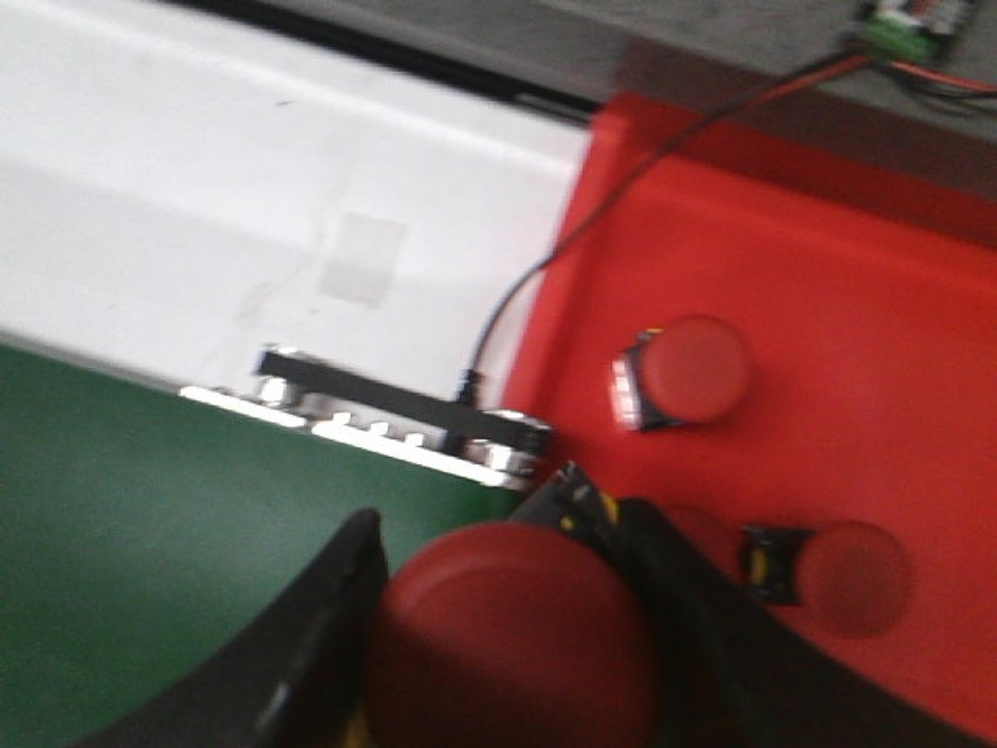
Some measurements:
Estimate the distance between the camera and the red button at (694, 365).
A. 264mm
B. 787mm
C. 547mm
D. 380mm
A. 264mm

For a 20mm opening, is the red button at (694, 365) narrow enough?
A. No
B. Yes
A. No

